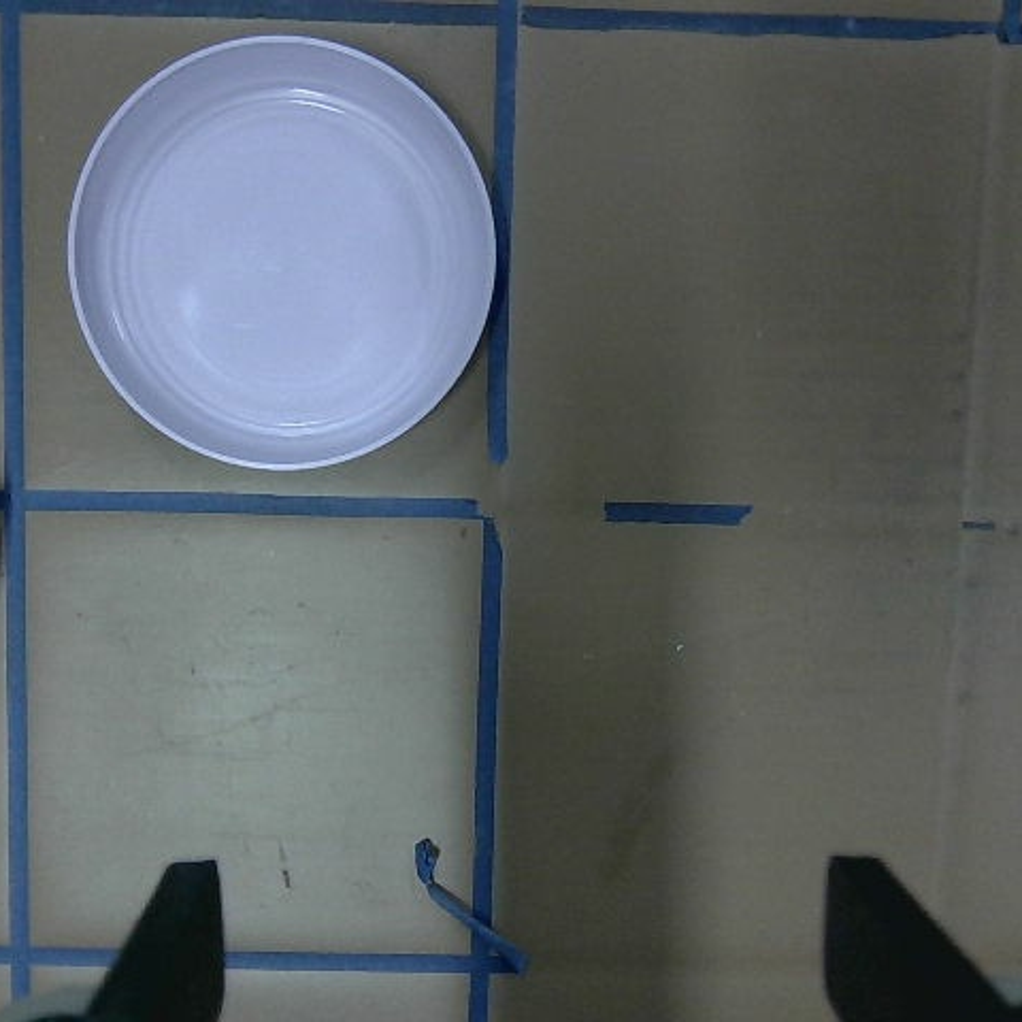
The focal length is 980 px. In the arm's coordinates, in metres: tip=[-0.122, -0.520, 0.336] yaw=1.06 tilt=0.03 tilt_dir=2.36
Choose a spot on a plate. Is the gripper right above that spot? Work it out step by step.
Plate: at (284, 224)
Spot straight below the gripper: (473, 574)
Gap right in the picture ≈ -0.091 m
Gap up in the picture ≈ 0.173 m
Picture right, in the arm's axes = (cos(yaw), sin(yaw)) = (cos(1.06), sin(1.06)) = (0.489, 0.872)
Picture up, in the arm's axes = (-sin(yaw), cos(yaw)) = (-0.872, 0.489)
Move = gap right * picture right + gap up * picture up = -0.091 * (0.489, 0.872) + 0.173 * (-0.872, 0.489) = (-0.195, 0.005) m
Target = tip + move = (-0.122, -0.520) + (-0.195, 0.005) = (-0.317, -0.515) m
Distance to move = sqrt((-0.195)^2 + 0.005^2) = 0.195 m
Lined up (within 0.02 m)? 0.195 >= 0.02, so no
